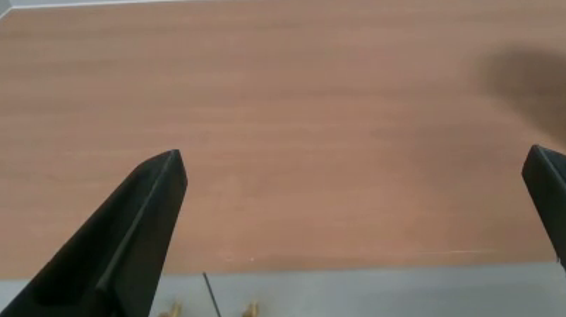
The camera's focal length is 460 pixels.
Q1. the depth at point [360, 227]? No need to be exact. Say it as you would aloud.
A1. Three hundred ninety-seven millimetres

Q2. depth of point [7, 92]
No need to be exact. Say it as you would aloud.
A2. Six hundred twenty-seven millimetres

Q3. Is point [518, 27] out past 1000 millimetres from the camera?
A3. No

Q4. Compute the norm of the vector from point [459, 157] to point [518, 27]. No need to be exact. Say it as you would aloud.
A4. Three hundred seventy-eight millimetres

